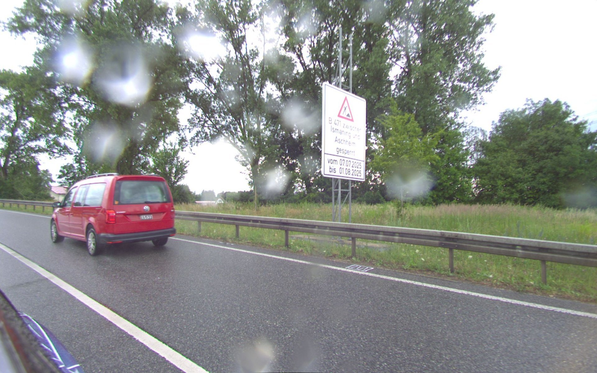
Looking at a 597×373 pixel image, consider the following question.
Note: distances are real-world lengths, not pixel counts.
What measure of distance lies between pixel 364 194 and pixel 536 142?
15.9m

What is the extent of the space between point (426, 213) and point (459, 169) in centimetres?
1767

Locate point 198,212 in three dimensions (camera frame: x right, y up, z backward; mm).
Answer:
(-2014, -546, -6546)

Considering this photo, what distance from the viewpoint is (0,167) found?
52626mm

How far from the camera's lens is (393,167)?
1434cm

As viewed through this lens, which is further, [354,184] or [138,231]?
[354,184]

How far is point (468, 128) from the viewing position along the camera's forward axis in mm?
32697

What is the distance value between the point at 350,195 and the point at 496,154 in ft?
48.7

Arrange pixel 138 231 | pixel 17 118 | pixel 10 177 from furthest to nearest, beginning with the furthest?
pixel 17 118 > pixel 10 177 > pixel 138 231

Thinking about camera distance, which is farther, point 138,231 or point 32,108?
point 32,108

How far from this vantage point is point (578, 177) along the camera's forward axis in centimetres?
2429

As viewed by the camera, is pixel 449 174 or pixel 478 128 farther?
pixel 478 128

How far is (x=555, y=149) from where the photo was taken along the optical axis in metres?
25.9

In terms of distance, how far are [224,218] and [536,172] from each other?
28.4 m

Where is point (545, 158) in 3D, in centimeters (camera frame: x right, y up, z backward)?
(2139, 223, -2639)

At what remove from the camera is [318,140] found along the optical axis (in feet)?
128

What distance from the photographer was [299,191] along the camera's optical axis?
39.2 m

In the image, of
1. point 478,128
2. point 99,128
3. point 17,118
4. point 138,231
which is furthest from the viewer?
point 17,118

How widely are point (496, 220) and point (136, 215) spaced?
40.2 feet

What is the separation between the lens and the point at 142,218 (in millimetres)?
5759

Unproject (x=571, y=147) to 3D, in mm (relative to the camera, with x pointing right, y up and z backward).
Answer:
(21658, 2849, -24212)

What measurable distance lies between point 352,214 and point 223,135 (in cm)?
3024

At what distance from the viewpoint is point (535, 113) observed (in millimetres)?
31840
